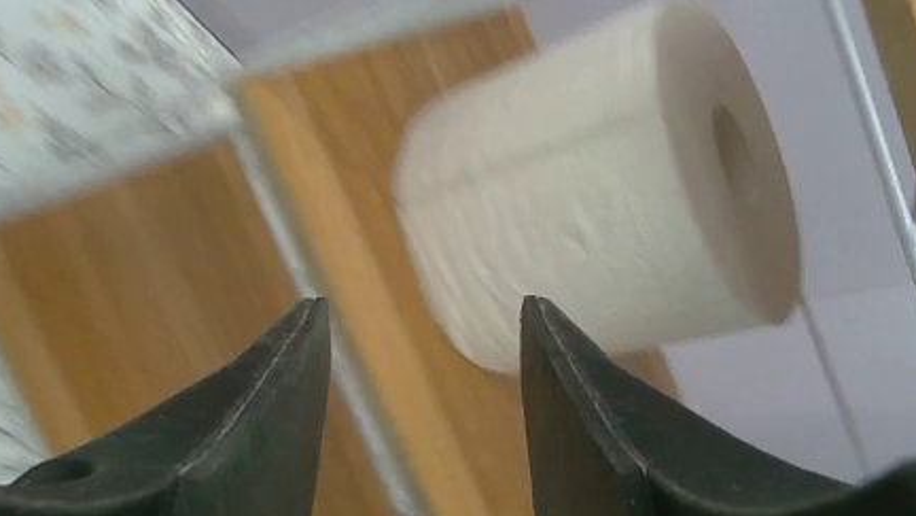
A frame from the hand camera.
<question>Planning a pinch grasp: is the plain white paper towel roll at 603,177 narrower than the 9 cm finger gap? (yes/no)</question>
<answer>no</answer>
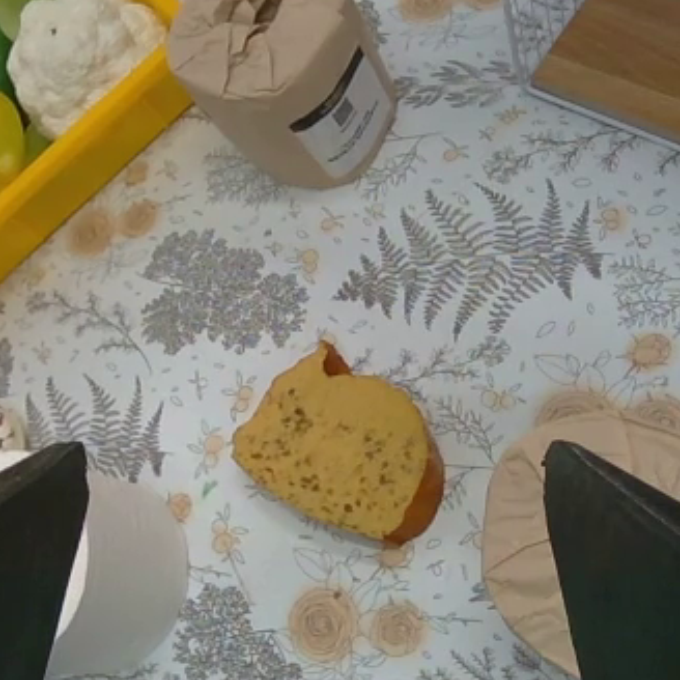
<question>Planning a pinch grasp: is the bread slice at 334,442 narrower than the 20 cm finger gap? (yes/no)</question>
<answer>yes</answer>
